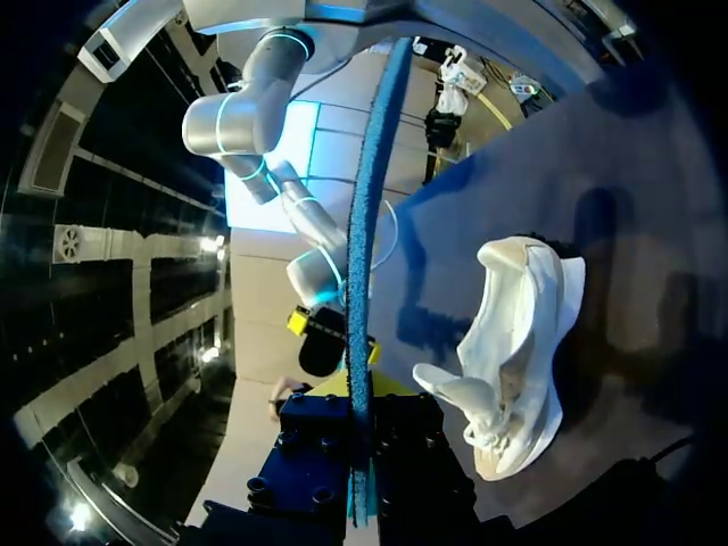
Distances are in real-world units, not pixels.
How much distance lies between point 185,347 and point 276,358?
11.849ft

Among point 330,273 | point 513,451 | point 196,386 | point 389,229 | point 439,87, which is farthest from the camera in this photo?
point 196,386

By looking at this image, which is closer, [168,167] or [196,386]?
[168,167]

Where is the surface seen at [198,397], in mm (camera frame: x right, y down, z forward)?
(-4342, 3154, 4719)

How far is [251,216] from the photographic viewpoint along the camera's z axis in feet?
5.644

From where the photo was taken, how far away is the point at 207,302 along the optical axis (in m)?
5.108

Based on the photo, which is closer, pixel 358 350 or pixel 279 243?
pixel 358 350

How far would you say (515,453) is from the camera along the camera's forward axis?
0.528 ft

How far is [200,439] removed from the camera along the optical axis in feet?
12.465

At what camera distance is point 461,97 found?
5.187ft

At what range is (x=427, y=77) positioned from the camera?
1948 mm

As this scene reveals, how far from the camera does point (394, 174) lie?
218.0 centimetres

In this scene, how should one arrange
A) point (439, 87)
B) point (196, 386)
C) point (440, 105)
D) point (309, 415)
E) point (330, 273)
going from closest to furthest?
1. point (309, 415)
2. point (330, 273)
3. point (440, 105)
4. point (439, 87)
5. point (196, 386)

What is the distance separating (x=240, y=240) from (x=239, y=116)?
6.709ft

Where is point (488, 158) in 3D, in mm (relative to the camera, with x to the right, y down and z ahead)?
(231, -220, 356)

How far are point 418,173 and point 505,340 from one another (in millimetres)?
2321

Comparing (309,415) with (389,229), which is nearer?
(309,415)

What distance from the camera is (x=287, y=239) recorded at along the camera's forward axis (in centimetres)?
216.3

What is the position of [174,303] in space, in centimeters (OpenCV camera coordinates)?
(-396.5, 51.6, 394.0)

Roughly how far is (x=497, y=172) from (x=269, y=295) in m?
2.378

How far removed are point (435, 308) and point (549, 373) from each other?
342 millimetres

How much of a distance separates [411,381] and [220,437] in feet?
19.859

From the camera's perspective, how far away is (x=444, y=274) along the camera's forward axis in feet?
1.620
